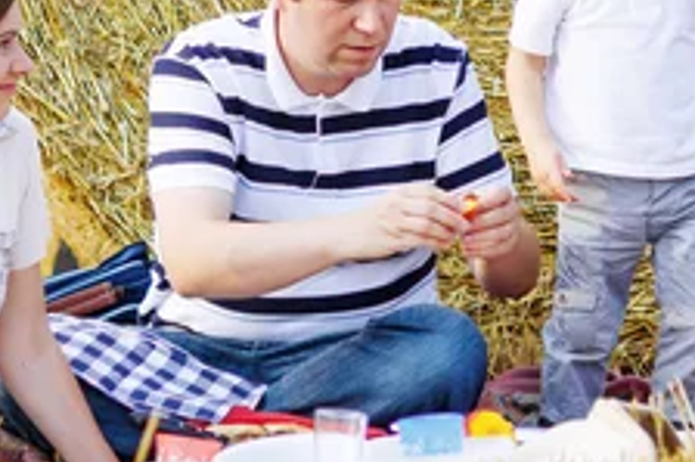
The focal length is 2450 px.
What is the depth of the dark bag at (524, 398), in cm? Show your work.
Endpoints: (481, 395), (650, 395)
Physical size ≈ 33.1 cm
Size in pixels = 650 - 481 = 169 px
Depth = focal length · physical size / size in pixels = 2450 · 33.1 / 169 = 479.9 cm
